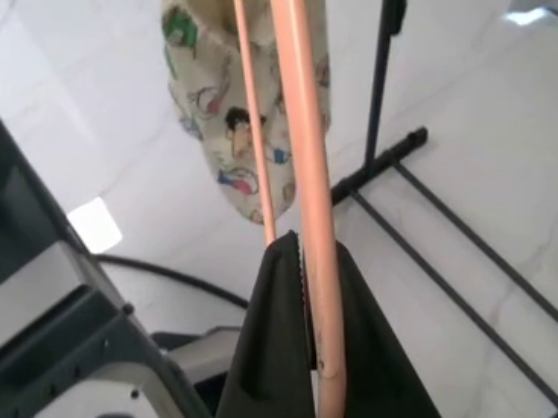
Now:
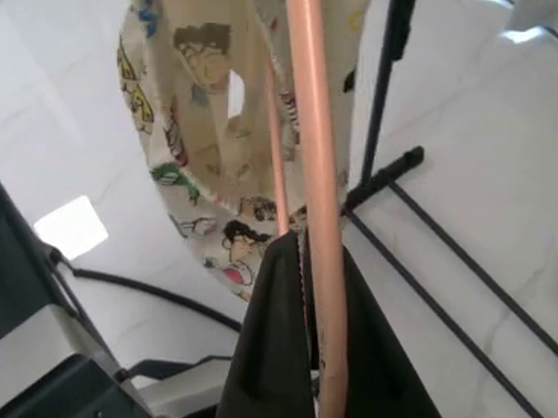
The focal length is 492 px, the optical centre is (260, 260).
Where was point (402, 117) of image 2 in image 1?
[405, 100]
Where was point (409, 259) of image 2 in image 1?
[414, 236]
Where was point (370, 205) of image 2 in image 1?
[374, 185]
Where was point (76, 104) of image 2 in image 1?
[88, 96]
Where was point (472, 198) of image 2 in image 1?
[476, 176]
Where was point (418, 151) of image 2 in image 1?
[422, 132]
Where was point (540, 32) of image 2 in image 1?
[543, 13]
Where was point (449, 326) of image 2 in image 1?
[454, 300]
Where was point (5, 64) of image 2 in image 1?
[19, 60]
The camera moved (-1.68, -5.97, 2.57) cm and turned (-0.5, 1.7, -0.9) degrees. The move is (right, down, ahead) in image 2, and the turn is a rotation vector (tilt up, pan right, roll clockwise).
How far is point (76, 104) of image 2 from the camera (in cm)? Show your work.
Same point in image 1: (88, 96)
Lens distortion: small
Without the rotation = (88, 96) rotated by (0.5, -1.7, 0.9) degrees = (74, 87)
Parallax in y = 87 - 104 = -17 px
Pixels from centre = 87 - 260 = -173 px
Depth = (focal length * move down - pixels from centre * move ahead) / parallax = (492 * (-5.97) - (-173) * 2.57) / (-17) = (-2937.24 - (-444.61)) / (-17) = -2492.63 / (-17) = 146.6 cm
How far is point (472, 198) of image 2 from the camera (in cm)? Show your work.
Same point in image 1: (476, 176)
Lens distortion: small
Without the rotation = (476, 176) rotated by (0.5, -1.7, 0.9) degrees = (460, 176)
Parallax in y = 176 - 198 = -22 px
Pixels from centre = 176 - 260 = -84 px
Depth = (focal length * move down - pixels from centre * move ahead) / parallax = (492 * (-5.97) - (-84) * 2.57) / (-22) = (-2937.24 - (-215.88)) / (-22) = -2721.36 / (-22) = 123.7 cm
